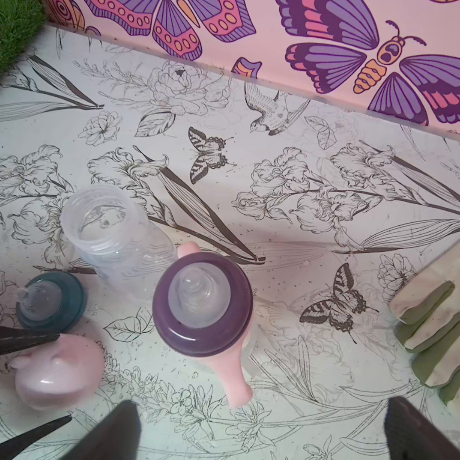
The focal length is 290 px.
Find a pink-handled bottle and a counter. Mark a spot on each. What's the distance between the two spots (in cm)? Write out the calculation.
Pink-handled bottle: pixel (203, 306), depth ~ 18.1 cm
Counter: pixel (303, 213), depth ~ 38.7 cm
Offset in the image plane ~ 12.2 cm
Depth offset = 38.7 - 18.1 = 20.6 cm
Total distance = sqrt(offset in the image plane**2 + depth offset**2) = sqrt(12.2**2 + 20.6**2) = 23.9 cm
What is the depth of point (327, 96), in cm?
49.5
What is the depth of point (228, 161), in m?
0.416
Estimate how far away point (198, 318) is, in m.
0.179
